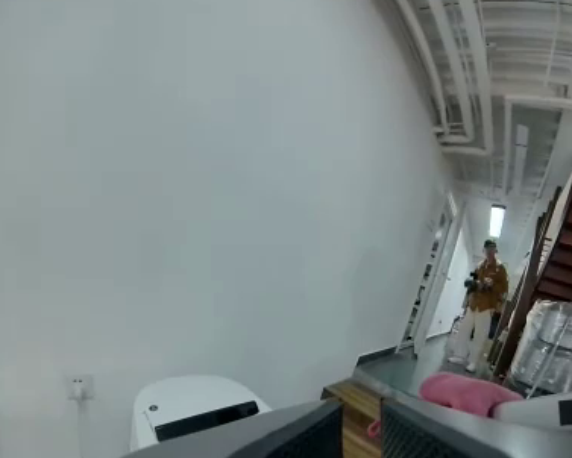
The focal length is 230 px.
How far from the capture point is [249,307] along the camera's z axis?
2.863 ft

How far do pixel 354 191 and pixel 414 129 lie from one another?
914 millimetres

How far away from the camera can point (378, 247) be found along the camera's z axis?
4.744 ft

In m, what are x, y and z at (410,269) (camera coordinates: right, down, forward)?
(1.133, 0.336, 1.876)

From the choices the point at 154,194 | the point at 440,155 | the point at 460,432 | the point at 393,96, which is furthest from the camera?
the point at 440,155

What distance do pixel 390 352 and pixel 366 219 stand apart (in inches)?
58.89

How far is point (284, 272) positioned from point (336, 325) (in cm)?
54.6

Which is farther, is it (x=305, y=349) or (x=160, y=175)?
(x=305, y=349)

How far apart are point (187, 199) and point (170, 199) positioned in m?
0.049

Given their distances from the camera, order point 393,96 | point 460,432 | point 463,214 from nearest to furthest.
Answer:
1. point 460,432
2. point 393,96
3. point 463,214

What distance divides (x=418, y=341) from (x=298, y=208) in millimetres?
2532

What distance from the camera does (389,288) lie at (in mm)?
1640

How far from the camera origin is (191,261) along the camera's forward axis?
731mm

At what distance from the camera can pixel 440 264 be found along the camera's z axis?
258.4cm

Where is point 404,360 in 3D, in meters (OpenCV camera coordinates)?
(1.210, 1.372, 1.913)

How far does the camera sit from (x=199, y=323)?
2.451ft

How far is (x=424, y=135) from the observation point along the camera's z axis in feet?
5.580

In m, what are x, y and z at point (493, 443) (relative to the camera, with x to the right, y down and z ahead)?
(0.059, 0.063, 0.029)

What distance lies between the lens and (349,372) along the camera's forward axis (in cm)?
140.9

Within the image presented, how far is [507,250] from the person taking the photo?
2.968m

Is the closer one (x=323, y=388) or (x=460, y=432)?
(x=460, y=432)

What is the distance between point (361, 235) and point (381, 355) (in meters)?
1.251

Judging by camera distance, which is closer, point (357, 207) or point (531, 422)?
point (531, 422)
